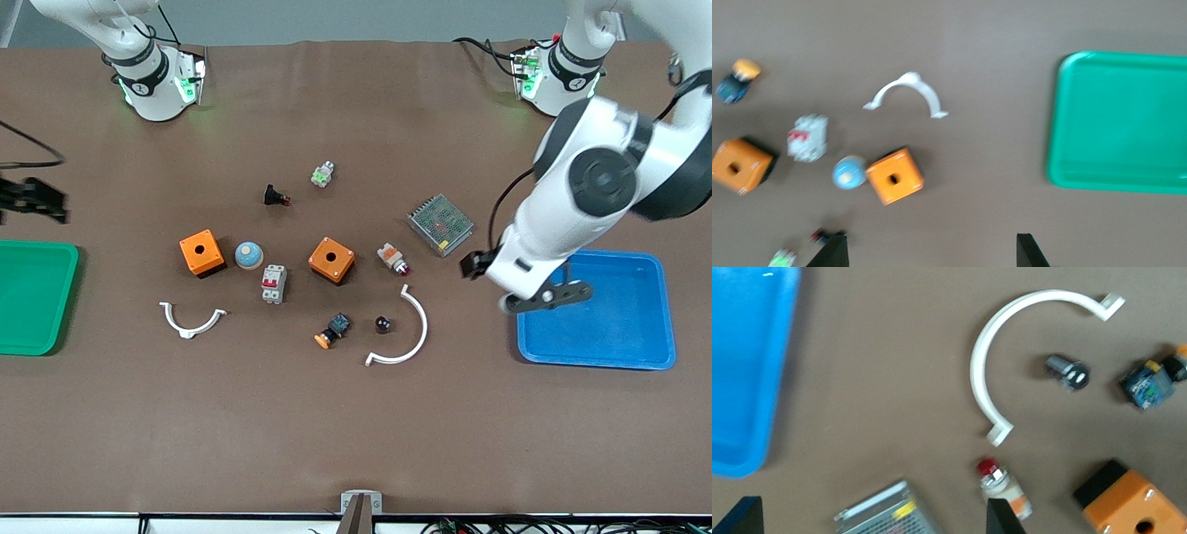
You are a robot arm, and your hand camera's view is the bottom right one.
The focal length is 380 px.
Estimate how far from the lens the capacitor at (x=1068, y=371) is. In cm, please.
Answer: ~37.4 cm
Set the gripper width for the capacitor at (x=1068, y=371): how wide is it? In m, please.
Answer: ~0.025 m
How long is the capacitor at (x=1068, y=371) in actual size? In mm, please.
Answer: ~48 mm
